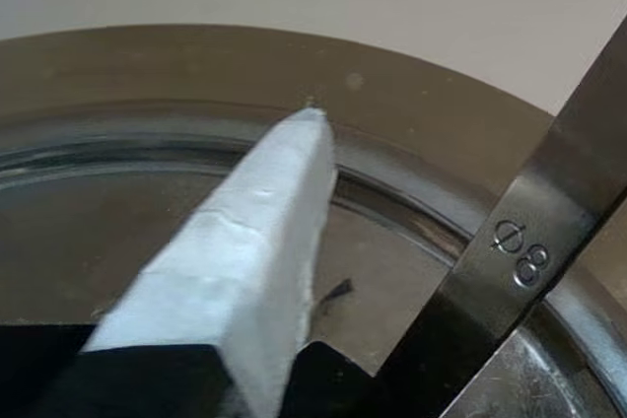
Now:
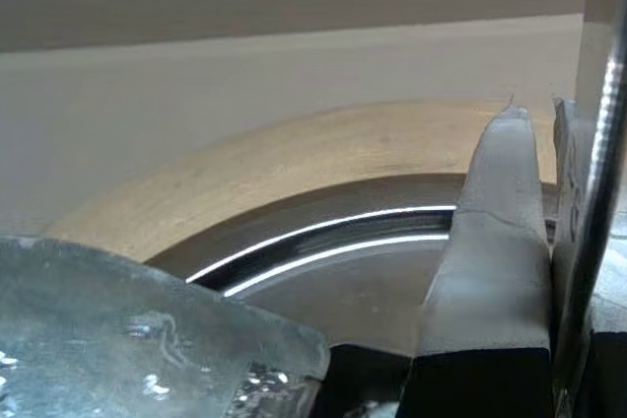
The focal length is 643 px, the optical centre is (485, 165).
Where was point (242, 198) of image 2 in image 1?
out of view
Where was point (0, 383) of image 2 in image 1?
out of view
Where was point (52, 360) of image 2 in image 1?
out of view
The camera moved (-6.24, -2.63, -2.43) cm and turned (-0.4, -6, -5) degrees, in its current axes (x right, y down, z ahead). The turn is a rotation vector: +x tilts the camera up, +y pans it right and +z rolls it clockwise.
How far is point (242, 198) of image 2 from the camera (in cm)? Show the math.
Same point in image 1: out of view, so can't triangulate
Depth ≈ 18.3 cm
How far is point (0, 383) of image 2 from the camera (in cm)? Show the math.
Same point in image 1: out of view, so can't triangulate
Depth ≈ 12.8 cm
